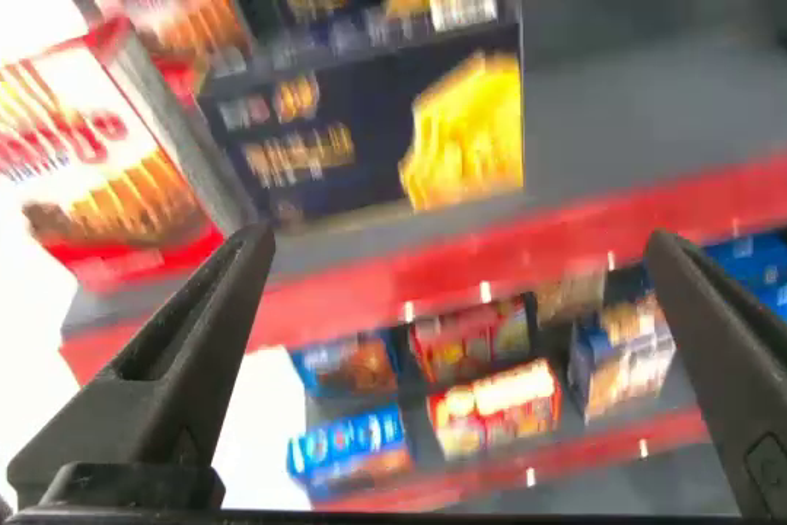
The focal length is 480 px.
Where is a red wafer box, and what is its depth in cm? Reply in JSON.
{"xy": [73, 129], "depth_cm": 21.6}
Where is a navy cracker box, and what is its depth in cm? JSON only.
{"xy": [365, 117], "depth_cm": 23.9}
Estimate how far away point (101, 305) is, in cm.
29.0
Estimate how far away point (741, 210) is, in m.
0.292
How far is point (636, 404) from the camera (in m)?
0.567
